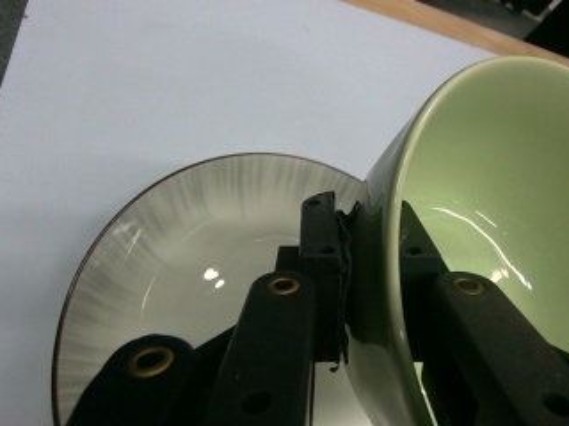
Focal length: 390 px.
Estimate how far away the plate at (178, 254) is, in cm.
15.8
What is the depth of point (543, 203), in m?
0.176
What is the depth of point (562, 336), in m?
0.170
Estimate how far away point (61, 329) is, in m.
0.124
